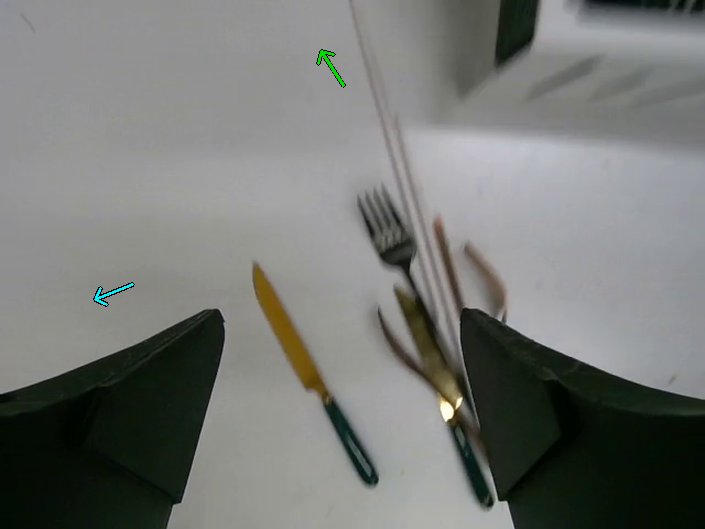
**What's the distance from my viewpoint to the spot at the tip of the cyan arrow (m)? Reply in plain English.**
The z-distance from the camera to the spot at the tip of the cyan arrow is 0.320 meters.

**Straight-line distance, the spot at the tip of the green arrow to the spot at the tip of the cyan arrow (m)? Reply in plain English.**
The Euclidean distance from the spot at the tip of the green arrow to the spot at the tip of the cyan arrow measures 0.242 meters.

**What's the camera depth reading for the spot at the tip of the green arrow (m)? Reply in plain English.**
The range from the camera to the spot at the tip of the green arrow is 0.284 meters.

